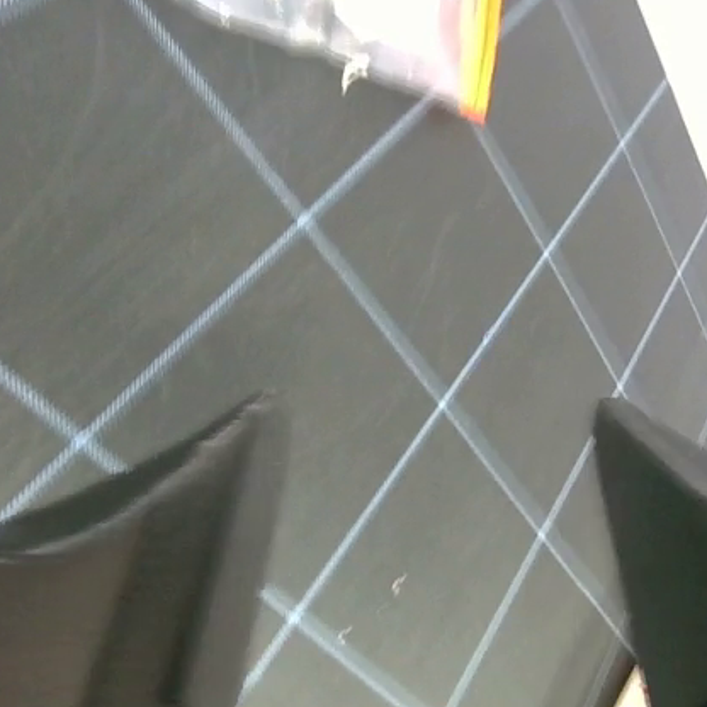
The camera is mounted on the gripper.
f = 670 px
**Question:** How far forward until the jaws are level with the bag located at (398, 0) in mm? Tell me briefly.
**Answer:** About 197mm.

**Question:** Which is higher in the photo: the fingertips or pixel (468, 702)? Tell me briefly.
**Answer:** In the photo, the fingertips appear higher than pixel (468, 702).

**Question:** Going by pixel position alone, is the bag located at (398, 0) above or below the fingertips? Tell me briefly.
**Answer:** In the picture, the bag located at (398, 0) is above the fingertips.

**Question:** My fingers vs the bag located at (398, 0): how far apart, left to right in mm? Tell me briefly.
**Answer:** Roughly 18mm left.

